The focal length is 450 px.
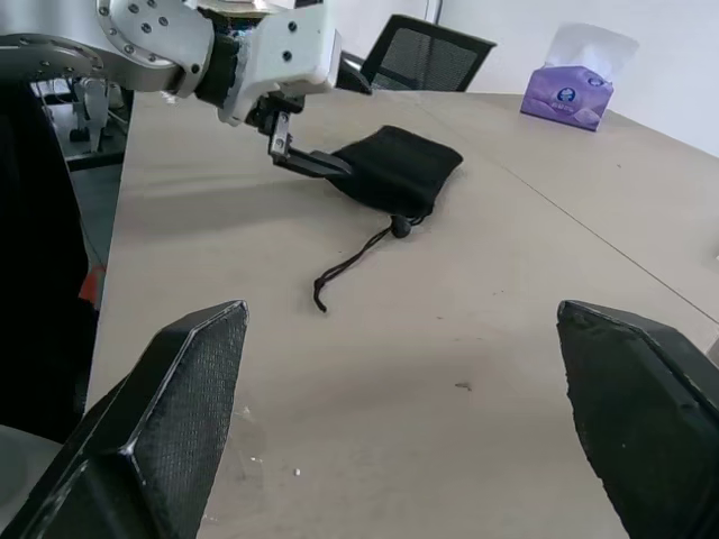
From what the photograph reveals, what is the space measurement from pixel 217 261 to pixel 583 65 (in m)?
0.648

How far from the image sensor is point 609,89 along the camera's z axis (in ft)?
2.140

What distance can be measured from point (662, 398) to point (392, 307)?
0.693ft

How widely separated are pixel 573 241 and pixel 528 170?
154 mm

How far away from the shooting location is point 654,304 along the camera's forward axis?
31.5cm

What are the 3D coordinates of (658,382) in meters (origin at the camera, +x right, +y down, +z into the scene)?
(0.047, 0.017, 0.067)

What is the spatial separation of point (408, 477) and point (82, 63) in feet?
0.909

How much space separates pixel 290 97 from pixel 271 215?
3.57 inches

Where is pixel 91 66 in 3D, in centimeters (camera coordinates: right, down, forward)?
(-15.0, -11.7, 25.0)

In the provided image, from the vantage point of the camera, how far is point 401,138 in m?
0.463

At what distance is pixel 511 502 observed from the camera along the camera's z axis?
0.585 ft

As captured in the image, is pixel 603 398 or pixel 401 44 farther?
pixel 401 44

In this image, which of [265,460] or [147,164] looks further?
[147,164]

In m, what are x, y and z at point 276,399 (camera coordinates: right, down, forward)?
(-0.037, 0.062, 0.212)

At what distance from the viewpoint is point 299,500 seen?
0.175 m

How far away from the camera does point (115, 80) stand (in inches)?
10.43

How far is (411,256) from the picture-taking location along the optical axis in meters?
0.324

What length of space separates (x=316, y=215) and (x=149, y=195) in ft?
0.432

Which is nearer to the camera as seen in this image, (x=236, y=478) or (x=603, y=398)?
(x=603, y=398)

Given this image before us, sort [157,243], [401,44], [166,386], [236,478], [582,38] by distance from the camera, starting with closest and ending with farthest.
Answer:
[166,386]
[236,478]
[157,243]
[582,38]
[401,44]

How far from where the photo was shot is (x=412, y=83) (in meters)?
1.074

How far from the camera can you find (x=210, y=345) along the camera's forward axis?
0.267 feet

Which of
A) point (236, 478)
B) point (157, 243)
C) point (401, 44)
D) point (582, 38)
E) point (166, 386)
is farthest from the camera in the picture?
point (401, 44)
